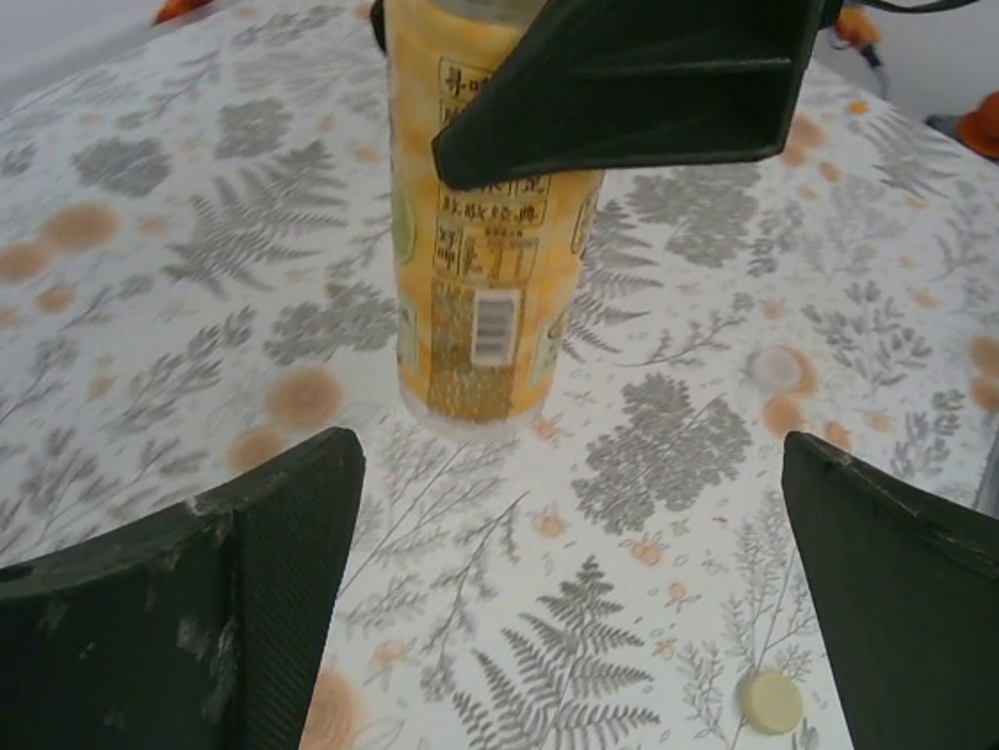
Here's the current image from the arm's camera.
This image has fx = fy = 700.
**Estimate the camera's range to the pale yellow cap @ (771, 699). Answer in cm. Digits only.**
36.7

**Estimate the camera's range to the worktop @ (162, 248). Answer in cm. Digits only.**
45.1

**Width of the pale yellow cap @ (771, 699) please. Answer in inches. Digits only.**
1.3

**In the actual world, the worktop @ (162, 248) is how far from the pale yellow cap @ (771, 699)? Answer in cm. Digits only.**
45.6

